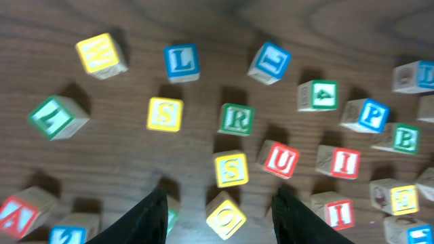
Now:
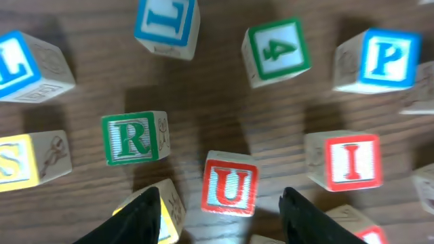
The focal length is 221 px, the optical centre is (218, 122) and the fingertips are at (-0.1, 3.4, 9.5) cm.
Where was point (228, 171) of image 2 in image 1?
[284, 151]
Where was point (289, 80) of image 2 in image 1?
[319, 112]
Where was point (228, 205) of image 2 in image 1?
[279, 170]
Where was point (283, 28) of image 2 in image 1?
[328, 85]
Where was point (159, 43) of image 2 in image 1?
[265, 73]
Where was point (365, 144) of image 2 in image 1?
[353, 155]
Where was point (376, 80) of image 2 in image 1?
[365, 125]
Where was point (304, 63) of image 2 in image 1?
[333, 106]
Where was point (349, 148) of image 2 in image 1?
[345, 155]
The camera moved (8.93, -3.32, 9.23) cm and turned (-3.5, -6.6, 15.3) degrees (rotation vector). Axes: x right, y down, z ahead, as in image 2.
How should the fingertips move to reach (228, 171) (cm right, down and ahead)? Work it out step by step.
Match in image 1: (284, 151)
Lens distortion: small
Without the rotation = (284, 151) rotated by (3.5, 6.6, -15.3) degrees = (316, 116)
Disparity in x = 316 − 228 = 88 px
Pixels from centre = 316 − 218 = 98 px
Depth = (focal length × move right − pixels from centre × move ahead) ÷ disparity = (221 × 8.93 − 98 × 9.23) ÷ 88 = (1973.53 − 904.54) ÷ 88 = 1068.99 ÷ 88 = 12.1 cm
Right of the camera = (x − centre x) × depth ÷ focal length = (228 − 218) × 12.1 ÷ 221 = 0.5 cm
Down from the camera = (y − centre y) × depth ÷ focal length = (171 − 122) × 12.1 ÷ 221 = 2.7 cm
From the fingertips = (right, down, depth) − fingertips = (0.5, 2.7, 12.1) − (-0.1, 3.4, 9.5) = (0.6, -0.7, 2.6) cm
Would the fingertips close on that exact spot? no
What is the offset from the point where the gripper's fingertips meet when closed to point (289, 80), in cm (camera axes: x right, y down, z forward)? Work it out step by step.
Match in image 1: (319, 112)
Lens distortion: small
Without the rotation = (319, 112) rotated by (3.5, 6.6, -15.3) degrees = (344, 66)
Disparity in x = 344 − 289 = 55 px
Pixels from centre = 344 − 218 = 126 px
Depth = (focal length × move right − pixels from centre × move ahead) ÷ disparity = (221 × 8.93 − 126 × 9.23) ÷ 55 = (1973.53 − 1162.98) ÷ 55 = 810.55 ÷ 55 = 14.7 cm
Right of the camera = (x − centre x) × depth ÷ focal length = (289 − 218) × 14.7 ÷ 221 = 4.7 cm
Down from the camera = (y − centre y) × depth ÷ focal length = (80 − 122) × 14.7 ÷ 221 = -2.8 cm
From the fingertips = (right, down, depth) − fingertips = (4.7, -2.8, 14.7) − (-0.1, 3.4, 9.5) = (4.8, -6.2, 5.2) cm
Would the fingertips close on that exact spot? no
